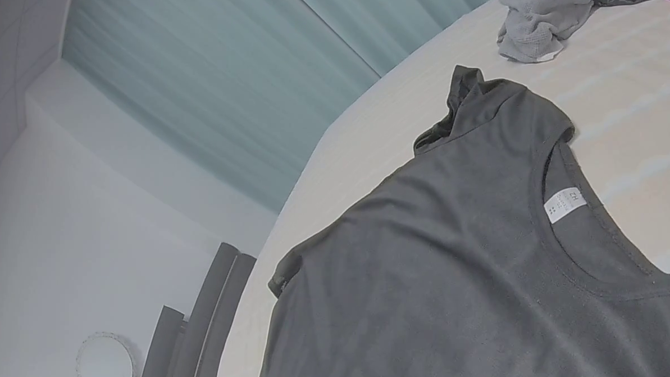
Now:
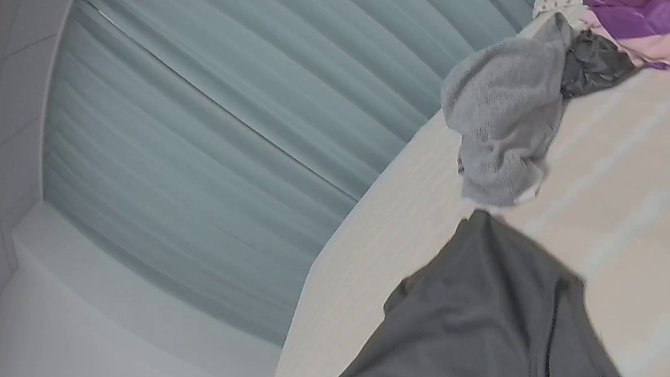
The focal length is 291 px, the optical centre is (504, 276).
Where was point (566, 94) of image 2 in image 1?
[596, 2]
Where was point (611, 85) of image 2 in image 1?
[631, 3]
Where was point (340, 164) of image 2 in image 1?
[373, 38]
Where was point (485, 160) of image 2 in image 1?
[523, 25]
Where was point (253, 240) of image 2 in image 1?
[270, 101]
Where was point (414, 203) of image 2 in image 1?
[450, 66]
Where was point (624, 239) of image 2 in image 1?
[602, 78]
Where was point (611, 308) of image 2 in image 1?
[584, 107]
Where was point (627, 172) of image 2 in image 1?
[618, 48]
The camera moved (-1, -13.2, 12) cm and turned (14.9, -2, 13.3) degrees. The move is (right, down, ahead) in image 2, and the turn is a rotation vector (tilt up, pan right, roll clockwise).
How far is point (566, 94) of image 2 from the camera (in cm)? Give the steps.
In image 1: (596, 2)
Lens distortion: too large to triangulate
Estimated depth: about 34.1 cm
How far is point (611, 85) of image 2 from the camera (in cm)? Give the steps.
In image 1: (631, 3)
Lens distortion: too large to triangulate
Estimated depth: about 29.6 cm
